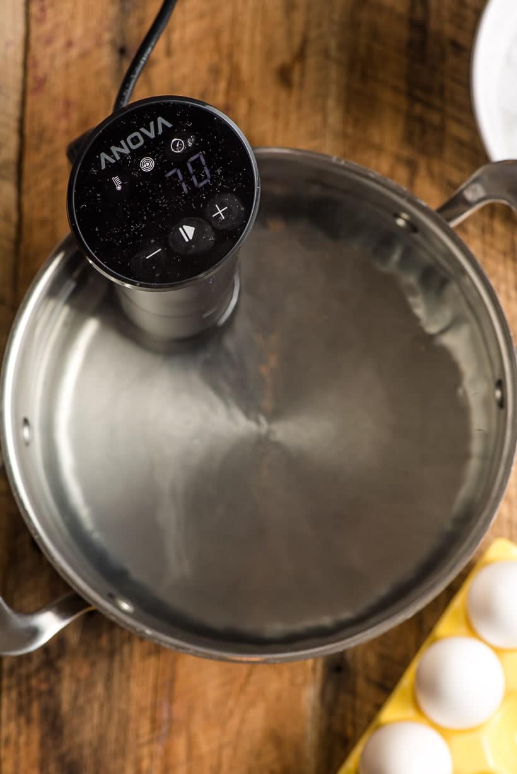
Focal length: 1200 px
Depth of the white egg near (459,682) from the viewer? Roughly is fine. 22 inches.
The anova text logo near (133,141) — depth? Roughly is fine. 19 inches.
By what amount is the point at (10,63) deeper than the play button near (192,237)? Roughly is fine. 6 inches.
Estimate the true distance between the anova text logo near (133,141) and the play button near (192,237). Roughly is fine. 2 inches.
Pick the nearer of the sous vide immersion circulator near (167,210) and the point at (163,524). The sous vide immersion circulator near (167,210).
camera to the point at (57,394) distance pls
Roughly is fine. 23 inches.
